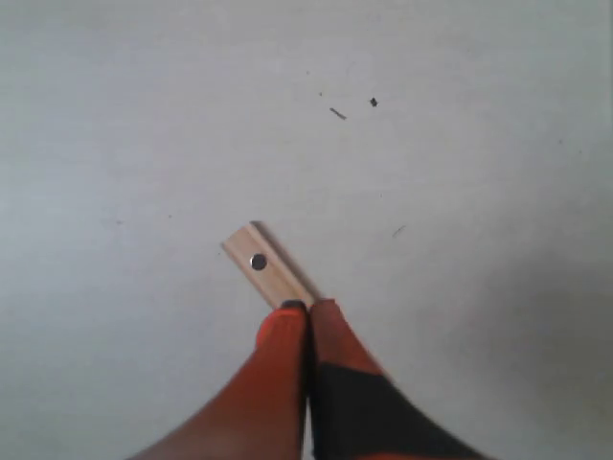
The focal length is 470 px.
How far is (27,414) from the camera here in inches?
8.57

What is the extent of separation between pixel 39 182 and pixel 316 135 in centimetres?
13.0

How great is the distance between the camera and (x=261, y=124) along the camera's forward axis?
223mm

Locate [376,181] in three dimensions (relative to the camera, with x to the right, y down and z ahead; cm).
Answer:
(3.4, -1.3, 22.4)

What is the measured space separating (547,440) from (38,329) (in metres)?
0.243

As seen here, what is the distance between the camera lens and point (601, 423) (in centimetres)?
22.7

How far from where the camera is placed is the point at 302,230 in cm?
22.3

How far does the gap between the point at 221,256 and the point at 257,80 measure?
85 millimetres

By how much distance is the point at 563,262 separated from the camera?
227mm

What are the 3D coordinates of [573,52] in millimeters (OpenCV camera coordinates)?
(129, -75, 228)

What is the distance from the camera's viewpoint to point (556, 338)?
8.92 inches

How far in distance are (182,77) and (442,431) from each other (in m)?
0.197

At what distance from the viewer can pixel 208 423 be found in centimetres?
6.7

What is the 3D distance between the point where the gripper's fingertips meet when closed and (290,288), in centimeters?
9.8

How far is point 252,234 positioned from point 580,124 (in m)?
0.165

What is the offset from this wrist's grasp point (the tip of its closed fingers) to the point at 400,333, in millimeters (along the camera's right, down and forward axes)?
(44, 27, 104)

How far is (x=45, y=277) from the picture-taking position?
219mm

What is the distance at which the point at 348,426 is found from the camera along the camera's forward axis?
0.217 ft

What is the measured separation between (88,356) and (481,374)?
0.183 metres

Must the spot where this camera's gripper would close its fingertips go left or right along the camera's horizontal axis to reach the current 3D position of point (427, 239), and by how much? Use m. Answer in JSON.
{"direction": "right", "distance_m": 0.057}

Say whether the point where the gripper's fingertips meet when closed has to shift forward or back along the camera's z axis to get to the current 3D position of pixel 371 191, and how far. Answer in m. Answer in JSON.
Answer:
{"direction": "forward", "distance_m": 0.105}

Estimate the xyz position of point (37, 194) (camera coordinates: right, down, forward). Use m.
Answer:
(-0.123, -0.007, 0.219)
